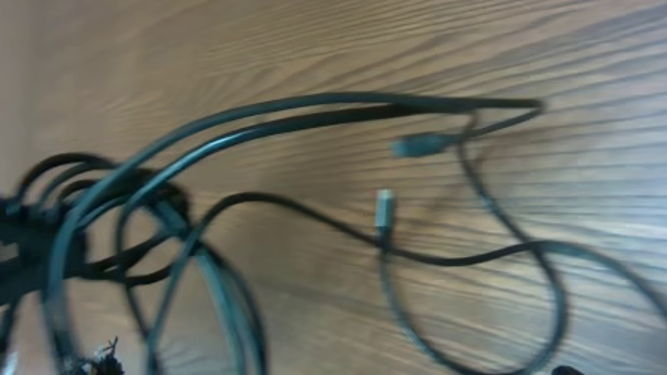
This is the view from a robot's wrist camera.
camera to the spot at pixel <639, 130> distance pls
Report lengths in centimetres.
Around 25.1 centimetres.

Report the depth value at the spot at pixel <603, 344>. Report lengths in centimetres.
It's about 25.1 centimetres away.

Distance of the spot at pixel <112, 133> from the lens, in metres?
It's 0.664 metres away.

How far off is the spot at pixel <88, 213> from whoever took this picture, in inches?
Estimated at 7.9 inches.

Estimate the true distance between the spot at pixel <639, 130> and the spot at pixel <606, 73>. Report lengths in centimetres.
That's roughly 3.6 centimetres.

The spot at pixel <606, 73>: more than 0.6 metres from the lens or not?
nope

